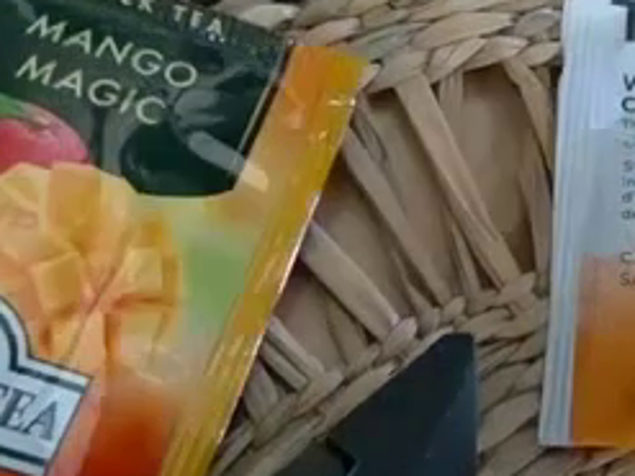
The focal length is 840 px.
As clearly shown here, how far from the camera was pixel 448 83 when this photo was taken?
12.1 cm

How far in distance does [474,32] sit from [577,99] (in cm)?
1.9

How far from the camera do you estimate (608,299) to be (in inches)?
4.13

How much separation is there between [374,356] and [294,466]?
0.034m

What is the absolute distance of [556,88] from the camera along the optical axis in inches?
4.69

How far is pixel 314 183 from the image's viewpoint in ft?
0.366

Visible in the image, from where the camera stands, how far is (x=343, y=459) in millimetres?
73

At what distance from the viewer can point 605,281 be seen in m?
0.106

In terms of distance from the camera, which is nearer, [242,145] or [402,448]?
[402,448]

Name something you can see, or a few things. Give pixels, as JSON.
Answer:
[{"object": "mango sachet", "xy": [3, 274]}]

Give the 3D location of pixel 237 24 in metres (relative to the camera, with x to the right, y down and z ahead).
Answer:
(-0.010, -0.029, 0.120)

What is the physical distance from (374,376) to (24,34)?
2.48 inches

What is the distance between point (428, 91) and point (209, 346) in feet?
0.153

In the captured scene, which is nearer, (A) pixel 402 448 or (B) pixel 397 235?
(A) pixel 402 448

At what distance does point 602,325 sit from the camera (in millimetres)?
104

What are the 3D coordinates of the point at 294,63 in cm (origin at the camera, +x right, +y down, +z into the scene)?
(-0.3, -2.4, 11.8)

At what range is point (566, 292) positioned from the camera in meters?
0.106

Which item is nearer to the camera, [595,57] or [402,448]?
[402,448]
